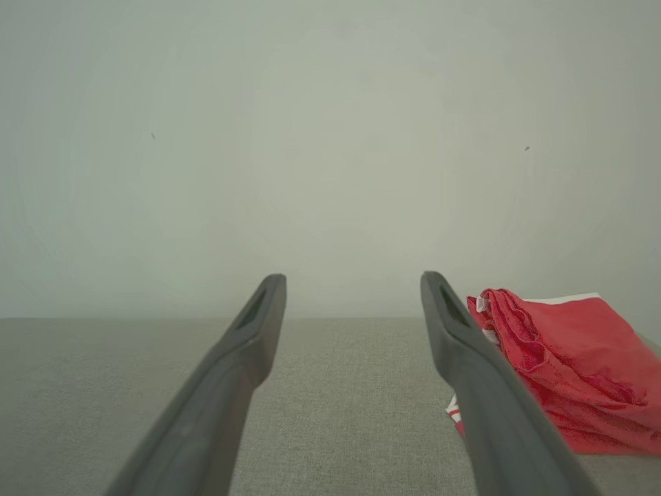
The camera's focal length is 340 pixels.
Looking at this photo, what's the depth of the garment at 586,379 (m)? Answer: 0.239 metres
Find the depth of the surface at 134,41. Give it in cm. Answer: 53.8 centimetres
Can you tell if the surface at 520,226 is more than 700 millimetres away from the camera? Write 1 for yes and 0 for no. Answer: 0
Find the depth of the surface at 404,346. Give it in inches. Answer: 14.9 inches
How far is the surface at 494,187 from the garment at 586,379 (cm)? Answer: 33.7 centimetres
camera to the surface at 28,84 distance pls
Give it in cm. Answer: 58.6 centimetres
